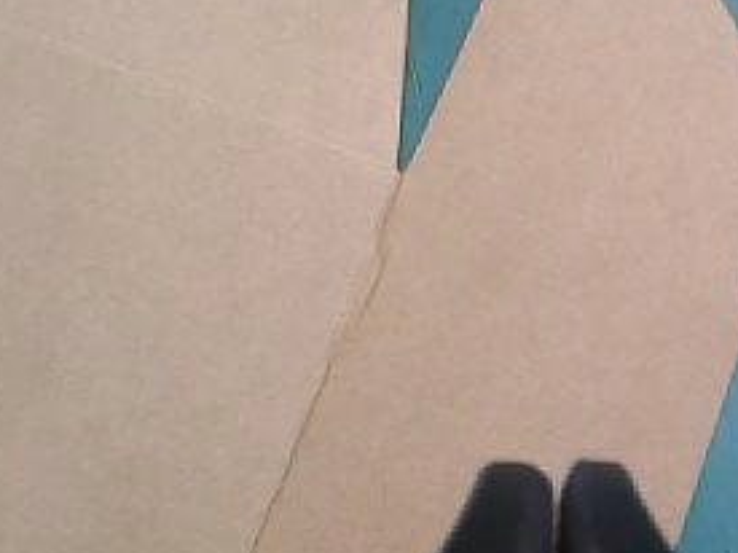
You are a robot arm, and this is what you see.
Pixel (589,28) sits 35.7 cm from the camera.
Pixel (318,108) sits 36.2 cm from the camera.
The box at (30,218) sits 36.3 cm from the camera.
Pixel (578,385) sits 33.9 cm from the camera.
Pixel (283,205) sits 35.8 cm from the camera.
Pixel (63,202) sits 36.3 cm from the camera.
